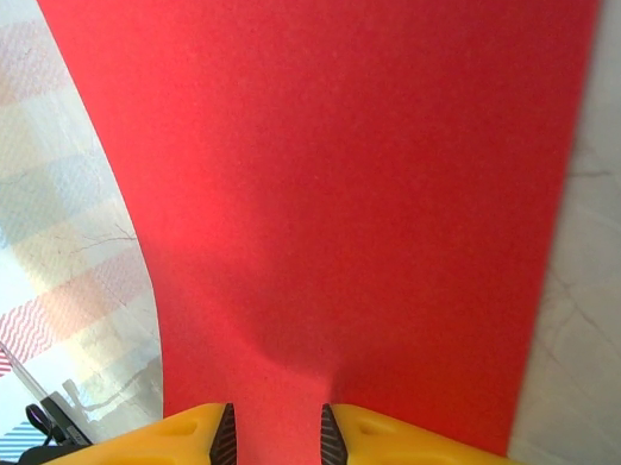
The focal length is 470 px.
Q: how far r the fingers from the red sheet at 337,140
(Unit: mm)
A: 59 millimeters
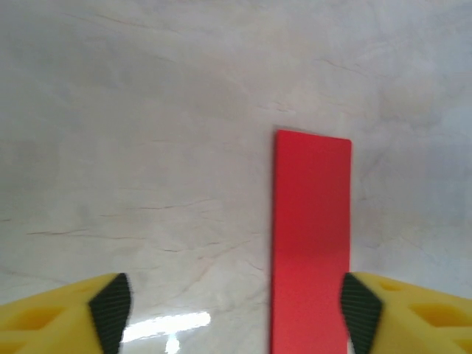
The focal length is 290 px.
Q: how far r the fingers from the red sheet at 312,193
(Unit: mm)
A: 141 millimeters
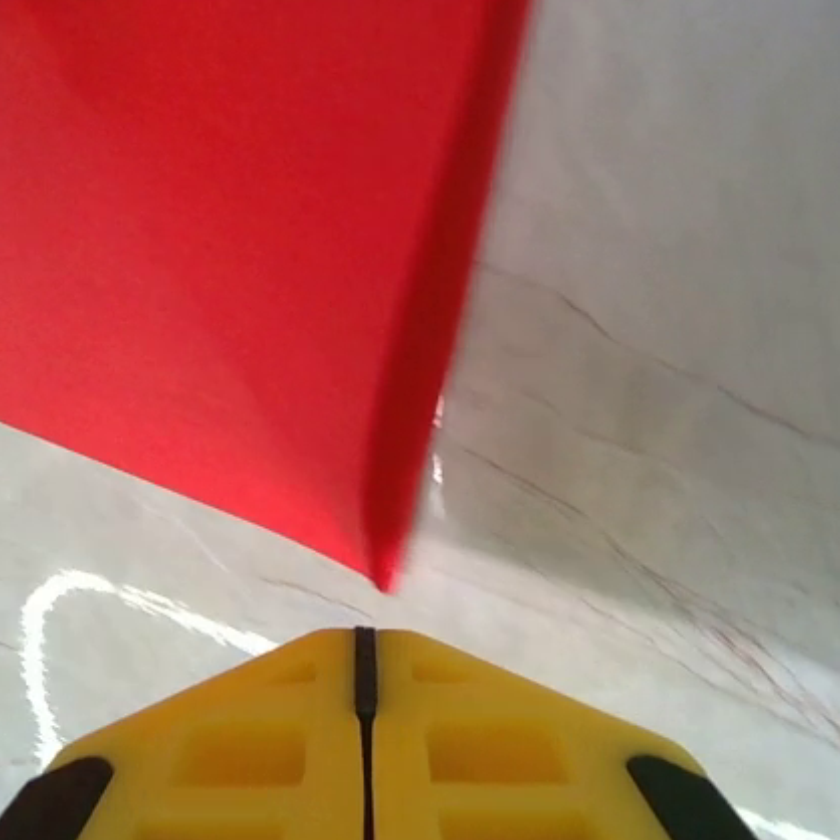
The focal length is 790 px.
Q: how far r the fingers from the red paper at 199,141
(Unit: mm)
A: 70 millimeters
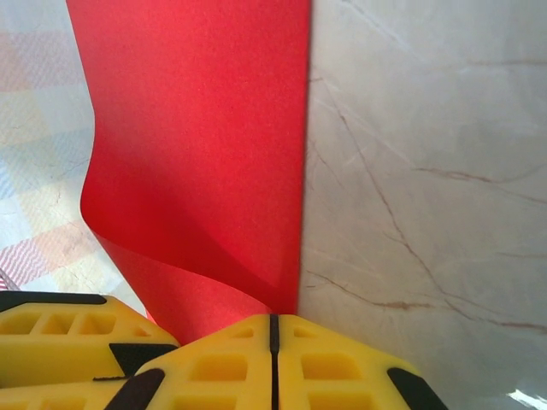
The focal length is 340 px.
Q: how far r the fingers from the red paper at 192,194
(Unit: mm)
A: 47 millimeters
